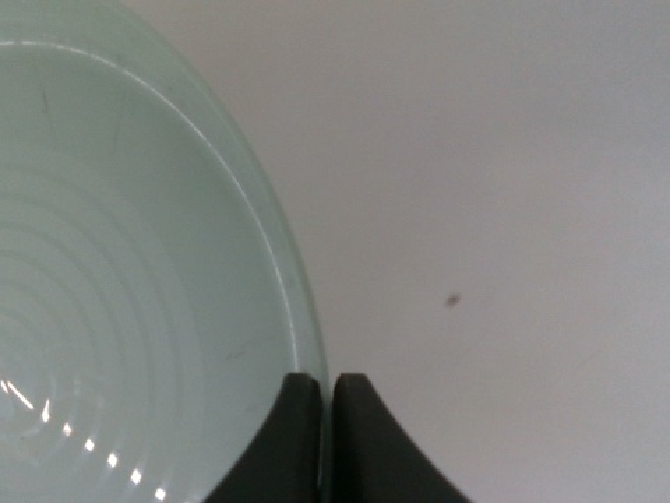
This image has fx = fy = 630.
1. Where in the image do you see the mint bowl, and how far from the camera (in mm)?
(25,266), 167 millimeters
